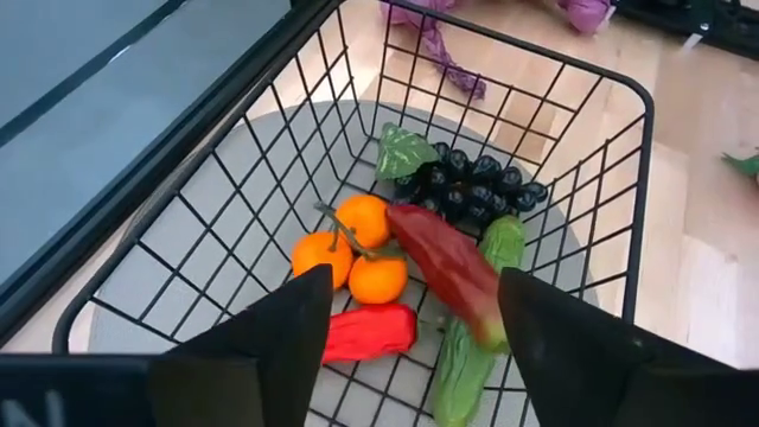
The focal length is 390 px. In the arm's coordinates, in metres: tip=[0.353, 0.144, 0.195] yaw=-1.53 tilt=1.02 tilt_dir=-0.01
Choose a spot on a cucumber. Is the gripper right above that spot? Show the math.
Cucumber: pixel (467, 362)
Where the gripper would land: (376, 415)
Offset right in the image ≈ 0.059 m
Offset up in the image ≈ 0.028 m
Image right, in the arm's axes = (cos(yaw), sin(yaw)) = (cos(-1.53), sin(-1.53)) = (0.041, -0.999)
Image up, in the arm's axes = (-sin(yaw), cos(yaw)) = (0.999, 0.041)
Move = offset right · image right + offset up · image up = 0.059 · (0.041, -0.999) + 0.028 · (0.999, 0.041) = (0.030, -0.058) m
New position = tip + move = (0.353, 0.144) + (0.030, -0.058) = (0.383, 0.086) m
Distance to move = √(0.030² + (-0.058)²) = 0.065 m
Lined up (within 0.02 m)? 0.065 ≥ 0.02, so no
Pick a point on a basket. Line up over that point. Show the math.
Basket: pixel (567, 93)
Where the gripper would land: (376, 415)
Offset right in the image ≈ 0.224 m
Offset up in the image ≈ 0.343 m
Image right, in the arm's axes = (cos(yaw), sin(yaw)) = (cos(-1.53), sin(-1.53)) = (0.041, -0.999)
Image up, in the arm's axes = (-sin(yaw), cos(yaw)) = (0.999, 0.041)
Move = offset right · image right + offset up · image up = 0.224 · (0.041, -0.999) + 0.343 · (0.999, 0.041) = (0.352, -0.210) m
New position = tip + move = (0.353, 0.144) + (0.352, -0.210) = (0.705, -0.066) m
Distance to move = √(0.352² + (-0.210)²) = 0.410 m
Already lined up (within 0.02 m)? 0.410 ≥ 0.02, so no
